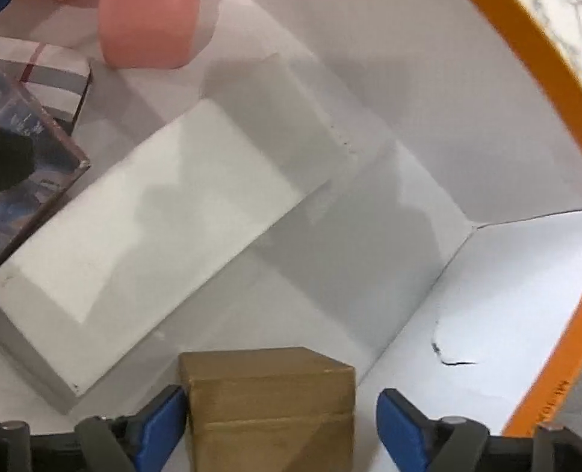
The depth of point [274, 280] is 0.221 meters.
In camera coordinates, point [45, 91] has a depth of 0.183 meters.
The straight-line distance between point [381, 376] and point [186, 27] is 0.188 meters.
